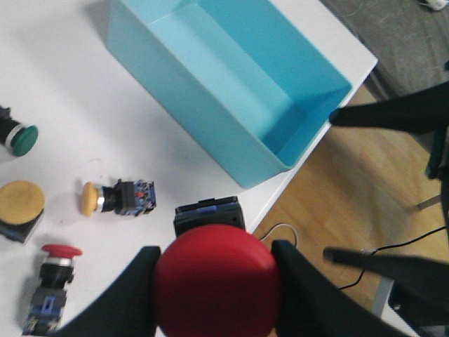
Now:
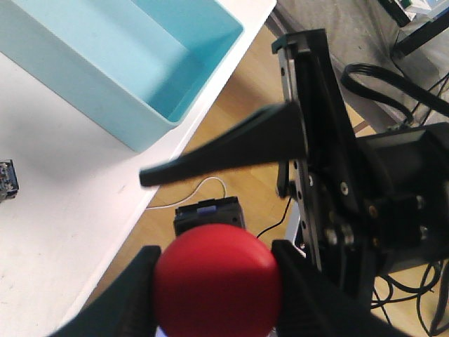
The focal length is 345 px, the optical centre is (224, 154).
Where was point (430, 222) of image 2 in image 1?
out of view
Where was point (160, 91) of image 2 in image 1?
[267, 136]
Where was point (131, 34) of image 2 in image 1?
[247, 85]
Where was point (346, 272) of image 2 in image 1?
out of view
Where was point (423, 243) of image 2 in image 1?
moved
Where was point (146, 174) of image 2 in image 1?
moved
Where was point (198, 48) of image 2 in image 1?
[304, 100]
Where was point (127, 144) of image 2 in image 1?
[237, 179]
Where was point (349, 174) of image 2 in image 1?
moved
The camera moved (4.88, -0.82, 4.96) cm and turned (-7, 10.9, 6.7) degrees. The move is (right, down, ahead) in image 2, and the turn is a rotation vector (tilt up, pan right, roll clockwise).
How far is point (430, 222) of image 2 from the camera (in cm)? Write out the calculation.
Same point in image 1: out of view, so can't triangulate
Estimated depth ≈ 15.9 cm
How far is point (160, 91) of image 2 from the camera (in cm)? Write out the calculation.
Same point in image 1: (267, 136)
Lens distortion: small
Corrected for the turn = (267, 136) rotated by (7, -10.9, -6.7) degrees = (196, 92)
Disparity in x = 196 − 160 = 36 px
Pixels from centre = 196 − 224 = -28 px
Depth = (focal length × move right − pixels from centre × move ahead) ÷ disparity = (345 × 4.88 − (-28) × 4.96) ÷ 36 = (1683.6 − (-138.88)) ÷ 36 = 1822.48 ÷ 36 = 50.6 cm
